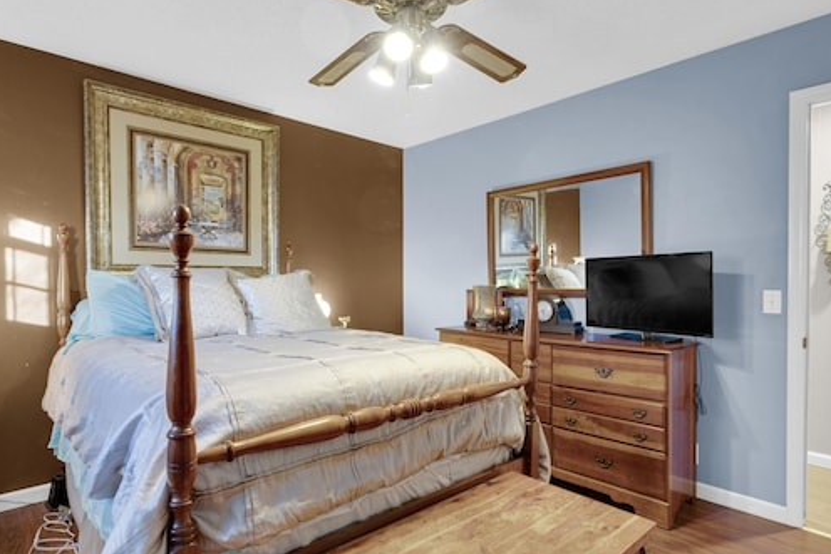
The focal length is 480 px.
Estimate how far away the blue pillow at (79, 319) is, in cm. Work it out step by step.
Edge pixels: (86, 299), (67, 345)
Actual size ≈ 27.7 cm
Size in the image = sqrt((86 - 67)^2 + (345 - 299)^2) = 50 px
Depth = focal length * actual size / size in the image = 480 * 27.7 / 50 = 265.9 cm
